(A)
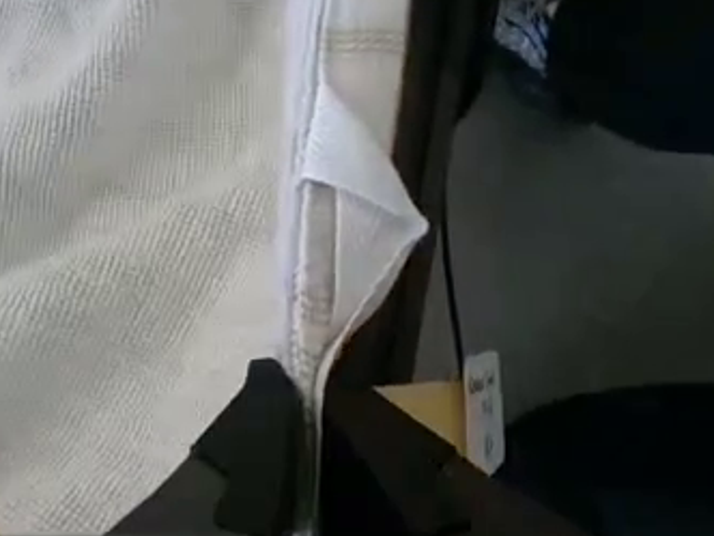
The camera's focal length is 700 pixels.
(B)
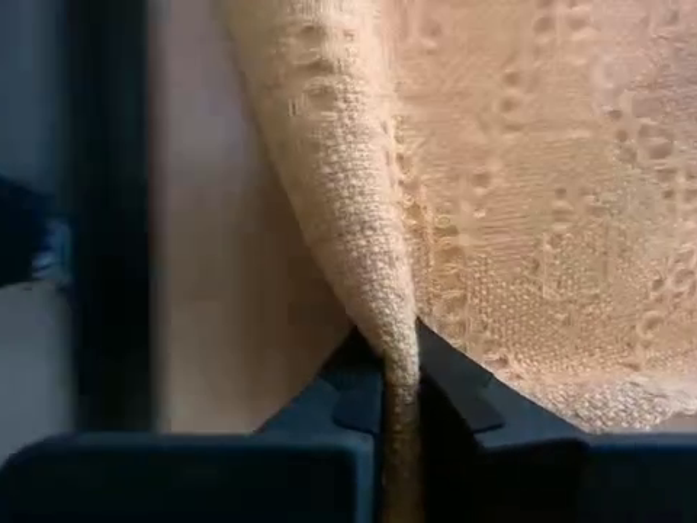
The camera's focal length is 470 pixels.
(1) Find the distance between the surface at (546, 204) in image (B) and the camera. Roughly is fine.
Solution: Somewhere near 122mm.
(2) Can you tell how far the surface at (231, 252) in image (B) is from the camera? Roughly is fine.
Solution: The camera is 107mm from the surface at (231, 252) in image (B).
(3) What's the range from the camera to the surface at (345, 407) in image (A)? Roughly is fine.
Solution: The camera is 88mm from the surface at (345, 407) in image (A).
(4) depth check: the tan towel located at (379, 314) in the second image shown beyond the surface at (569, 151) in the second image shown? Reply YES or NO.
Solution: NO.
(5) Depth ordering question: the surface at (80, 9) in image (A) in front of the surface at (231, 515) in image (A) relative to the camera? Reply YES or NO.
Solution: NO.
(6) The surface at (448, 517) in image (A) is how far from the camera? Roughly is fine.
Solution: Looks like 63mm.
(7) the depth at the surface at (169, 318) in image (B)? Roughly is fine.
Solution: It's 105mm away.
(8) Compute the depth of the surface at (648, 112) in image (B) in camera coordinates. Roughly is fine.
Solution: Looks like 124mm.
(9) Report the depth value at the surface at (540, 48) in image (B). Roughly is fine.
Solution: I'd estimate 118mm.
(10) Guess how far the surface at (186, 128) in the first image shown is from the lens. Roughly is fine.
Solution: It's about 207mm away.
